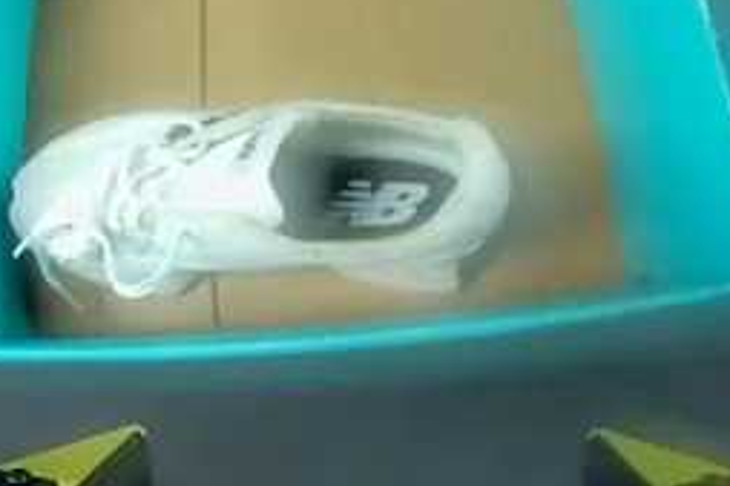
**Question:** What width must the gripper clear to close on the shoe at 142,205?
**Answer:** About 7.1 centimetres.

